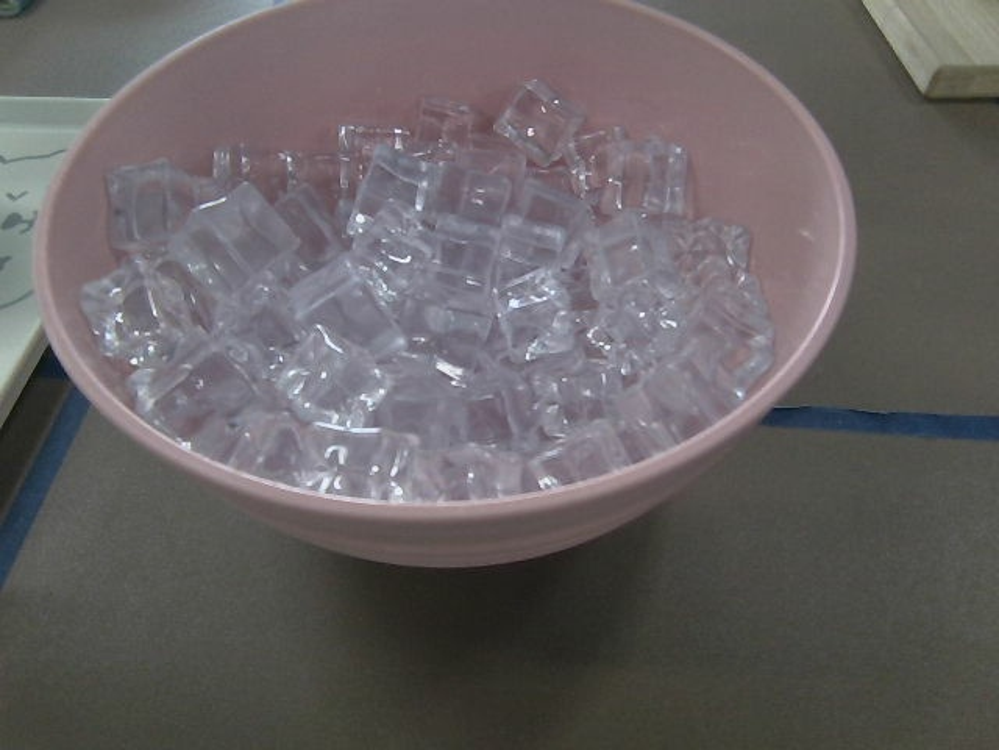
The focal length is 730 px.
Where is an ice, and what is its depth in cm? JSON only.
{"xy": [539, 121], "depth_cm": 25.9}
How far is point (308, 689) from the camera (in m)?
0.20
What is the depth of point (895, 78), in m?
0.38
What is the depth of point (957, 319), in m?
0.28
